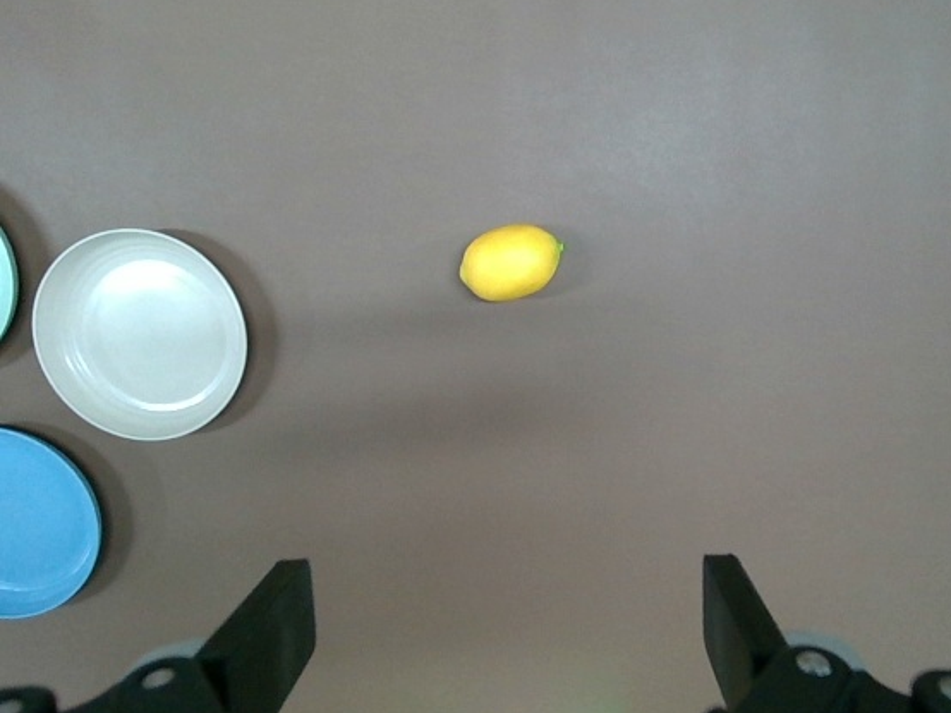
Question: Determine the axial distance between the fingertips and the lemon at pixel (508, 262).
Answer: 40.1 cm

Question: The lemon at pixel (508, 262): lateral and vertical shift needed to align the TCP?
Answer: 2.2 cm left / 6.5 cm up

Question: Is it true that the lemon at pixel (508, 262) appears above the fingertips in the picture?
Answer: yes

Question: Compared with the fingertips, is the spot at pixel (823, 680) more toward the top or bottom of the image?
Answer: bottom

